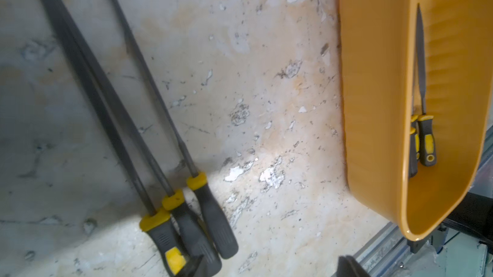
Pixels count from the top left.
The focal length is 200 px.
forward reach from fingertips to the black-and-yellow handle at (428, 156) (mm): 161
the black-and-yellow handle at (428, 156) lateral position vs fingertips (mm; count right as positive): 191
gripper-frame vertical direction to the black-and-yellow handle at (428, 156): down
